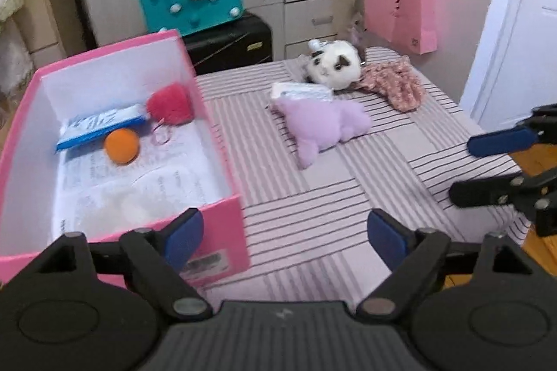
Q: the floral cloth or the pink paper bag nearer to camera
1. the pink paper bag
2. the floral cloth
A: 2
Q: Ignore everything else; how wide is the white plush cat?
1. 1.6 inches
2. 6.4 inches
3. 0.8 inches
4. 3.2 inches
A: 4
Q: I'd like to know which is nearer the camera: the striped table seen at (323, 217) or the white packet seen at (302, 93).
1. the white packet
2. the striped table
A: 2
Q: Next: the white plush cat or the purple plush, which is closer to the camera?
1. the white plush cat
2. the purple plush
A: 2
Q: Which object lies further away from the lens, the pink pompom or the pink box?
1. the pink pompom
2. the pink box
A: 1
